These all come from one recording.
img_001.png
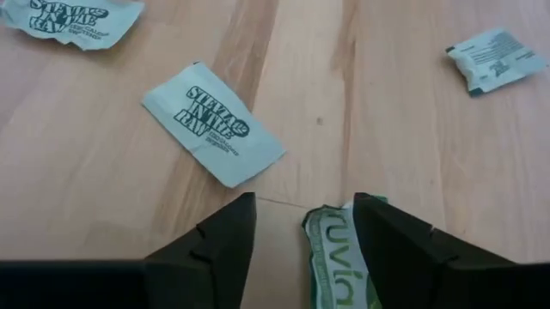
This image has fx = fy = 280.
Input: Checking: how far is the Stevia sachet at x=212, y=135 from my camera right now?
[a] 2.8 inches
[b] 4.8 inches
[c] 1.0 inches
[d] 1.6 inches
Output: [b] 4.8 inches
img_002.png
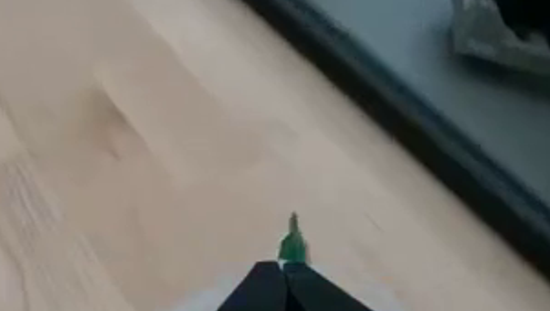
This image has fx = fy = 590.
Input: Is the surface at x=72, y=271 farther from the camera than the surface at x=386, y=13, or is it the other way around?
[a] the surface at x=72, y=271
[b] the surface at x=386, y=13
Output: [b] the surface at x=386, y=13
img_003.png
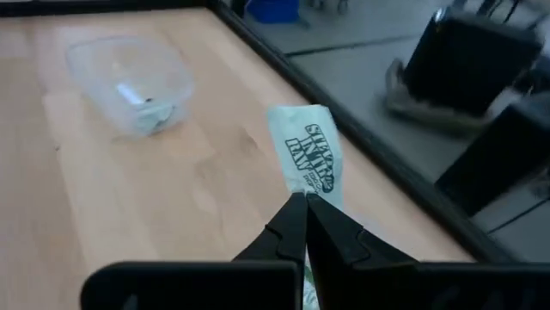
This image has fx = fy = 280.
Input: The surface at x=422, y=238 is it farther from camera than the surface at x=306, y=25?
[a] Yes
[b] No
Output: [b] No
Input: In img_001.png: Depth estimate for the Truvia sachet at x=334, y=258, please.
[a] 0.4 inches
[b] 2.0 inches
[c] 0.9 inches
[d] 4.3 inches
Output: [d] 4.3 inches
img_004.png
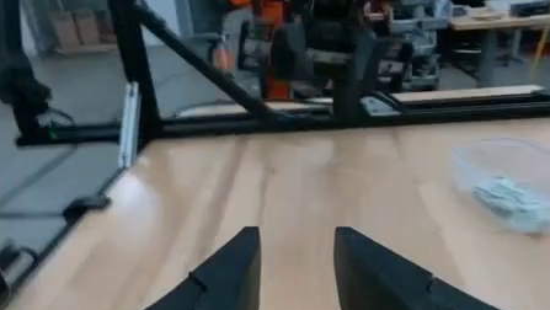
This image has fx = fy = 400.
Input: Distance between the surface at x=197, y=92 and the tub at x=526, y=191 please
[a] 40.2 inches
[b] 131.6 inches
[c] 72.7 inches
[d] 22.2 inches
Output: [b] 131.6 inches
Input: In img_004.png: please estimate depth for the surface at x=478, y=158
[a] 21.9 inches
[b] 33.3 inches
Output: [a] 21.9 inches
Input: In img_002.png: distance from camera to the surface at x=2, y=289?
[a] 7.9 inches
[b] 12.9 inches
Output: [a] 7.9 inches
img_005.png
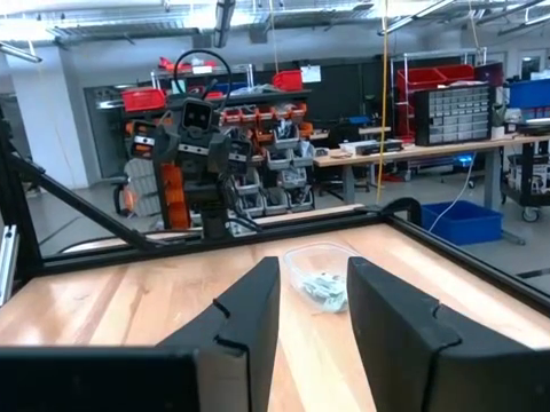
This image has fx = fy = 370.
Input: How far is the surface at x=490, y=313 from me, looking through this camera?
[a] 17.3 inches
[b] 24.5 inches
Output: [a] 17.3 inches
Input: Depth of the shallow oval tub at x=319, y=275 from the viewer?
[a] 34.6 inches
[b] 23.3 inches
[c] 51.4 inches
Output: [b] 23.3 inches
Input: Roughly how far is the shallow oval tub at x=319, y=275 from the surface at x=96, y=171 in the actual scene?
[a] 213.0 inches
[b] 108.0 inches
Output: [a] 213.0 inches
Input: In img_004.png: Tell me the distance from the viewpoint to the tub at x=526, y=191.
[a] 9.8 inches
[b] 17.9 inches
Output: [b] 17.9 inches
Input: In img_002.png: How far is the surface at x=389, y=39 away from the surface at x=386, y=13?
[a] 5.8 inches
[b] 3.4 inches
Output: [a] 5.8 inches
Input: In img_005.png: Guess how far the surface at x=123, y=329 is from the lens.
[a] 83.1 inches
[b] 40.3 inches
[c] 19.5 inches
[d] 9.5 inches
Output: [c] 19.5 inches
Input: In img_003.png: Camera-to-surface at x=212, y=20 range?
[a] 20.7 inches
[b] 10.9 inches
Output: [a] 20.7 inches
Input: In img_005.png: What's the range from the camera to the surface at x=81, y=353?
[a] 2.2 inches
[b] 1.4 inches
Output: [b] 1.4 inches
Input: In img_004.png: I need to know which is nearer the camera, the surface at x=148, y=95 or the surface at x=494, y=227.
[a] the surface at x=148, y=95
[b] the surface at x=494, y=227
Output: [b] the surface at x=494, y=227
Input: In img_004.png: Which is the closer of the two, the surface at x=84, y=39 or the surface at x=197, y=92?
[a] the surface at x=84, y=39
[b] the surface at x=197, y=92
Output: [b] the surface at x=197, y=92
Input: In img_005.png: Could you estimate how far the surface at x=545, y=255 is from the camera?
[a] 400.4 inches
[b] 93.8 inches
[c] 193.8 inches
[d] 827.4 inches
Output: [b] 93.8 inches
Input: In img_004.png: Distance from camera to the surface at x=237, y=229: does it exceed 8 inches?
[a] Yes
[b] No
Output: [a] Yes
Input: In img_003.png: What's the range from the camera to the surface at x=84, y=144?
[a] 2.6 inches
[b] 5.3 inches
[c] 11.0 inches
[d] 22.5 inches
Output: [c] 11.0 inches
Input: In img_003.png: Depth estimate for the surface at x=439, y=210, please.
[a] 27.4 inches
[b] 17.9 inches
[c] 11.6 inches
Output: [c] 11.6 inches
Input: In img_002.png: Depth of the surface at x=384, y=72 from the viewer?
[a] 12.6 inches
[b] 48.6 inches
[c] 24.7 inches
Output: [a] 12.6 inches
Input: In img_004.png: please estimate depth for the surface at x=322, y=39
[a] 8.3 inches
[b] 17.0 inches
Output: [b] 17.0 inches
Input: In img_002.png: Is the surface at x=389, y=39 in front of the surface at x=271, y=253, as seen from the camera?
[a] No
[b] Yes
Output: [a] No
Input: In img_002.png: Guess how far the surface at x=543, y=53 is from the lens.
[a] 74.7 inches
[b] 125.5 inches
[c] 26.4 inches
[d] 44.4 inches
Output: [a] 74.7 inches
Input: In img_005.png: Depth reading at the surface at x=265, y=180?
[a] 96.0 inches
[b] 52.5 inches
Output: [a] 96.0 inches
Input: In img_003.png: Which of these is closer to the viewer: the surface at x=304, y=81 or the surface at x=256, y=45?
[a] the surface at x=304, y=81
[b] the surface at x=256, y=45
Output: [a] the surface at x=304, y=81
